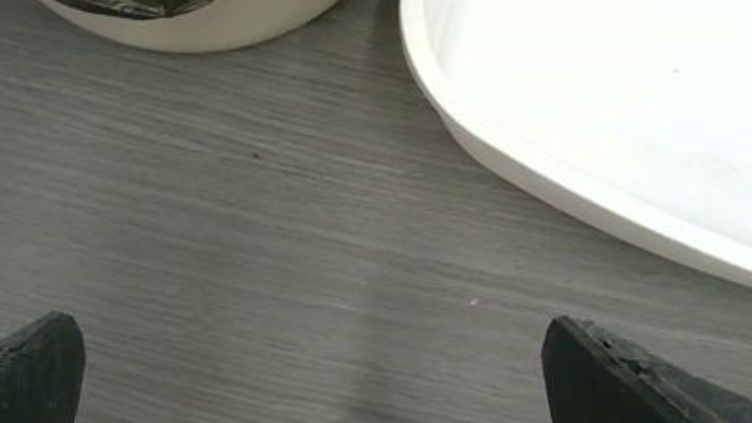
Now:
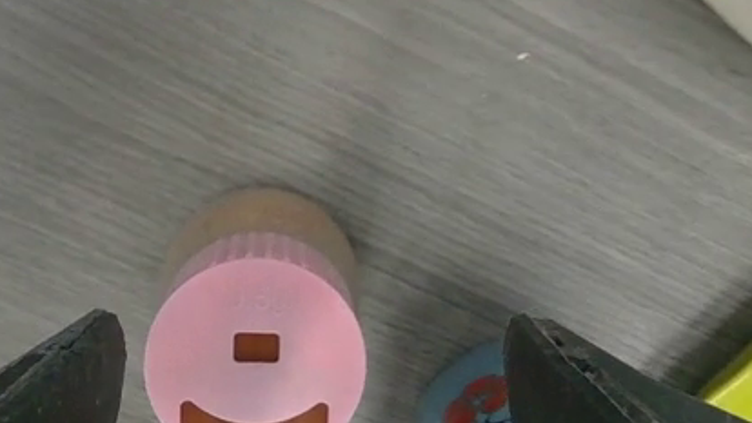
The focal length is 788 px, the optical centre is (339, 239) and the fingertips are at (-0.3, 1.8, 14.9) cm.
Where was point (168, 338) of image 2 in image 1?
out of view
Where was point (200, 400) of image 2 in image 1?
out of view
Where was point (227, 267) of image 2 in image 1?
out of view
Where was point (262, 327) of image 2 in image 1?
out of view
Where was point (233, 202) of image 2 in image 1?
out of view
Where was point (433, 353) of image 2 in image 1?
out of view
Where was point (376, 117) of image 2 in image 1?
[374, 375]
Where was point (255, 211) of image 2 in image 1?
out of view
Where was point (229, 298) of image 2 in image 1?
out of view
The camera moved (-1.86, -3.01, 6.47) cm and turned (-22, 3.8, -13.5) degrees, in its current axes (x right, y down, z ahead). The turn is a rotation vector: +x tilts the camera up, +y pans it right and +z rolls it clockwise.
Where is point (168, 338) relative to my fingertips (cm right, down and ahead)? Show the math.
Match in image 1: out of view, so can't triangulate
Estimated depth ≈ 16.2 cm
Right of the camera = (x - centre x) * depth / focal length = (168 - 339) * 16.2 / 788 = -3.5 cm
Down from the camera = (y - centre y) * depth / focal length = (338 - 239) * 16.2 / 788 = 2.0 cm
From the fingertips = (right, down, depth) - fingertips = (-3.5, 2.0, 16.2) - (-0.3, 1.8, 14.9) = (-3.2, 0.2, 1.3) cm
Is that point where the fingertips would close? maybe
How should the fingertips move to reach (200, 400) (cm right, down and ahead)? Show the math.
Match in image 1: out of view, so can't triangulate
Estimated depth ≈ 16.4 cm
Right of the camera = (x - centre x) * depth / focal length = (200 - 339) * 16.4 / 788 = -2.9 cm
Down from the camera = (y - centre y) * depth / focal length = (400 - 239) * 16.4 / 788 = 3.4 cm
From the fingertips = (right, down, depth) - fingertips = (-2.9, 3.4, 16.4) - (-0.3, 1.8, 14.9) = (-2.6, 1.6, 1.5) cm
Is that point where the fingertips would close? no
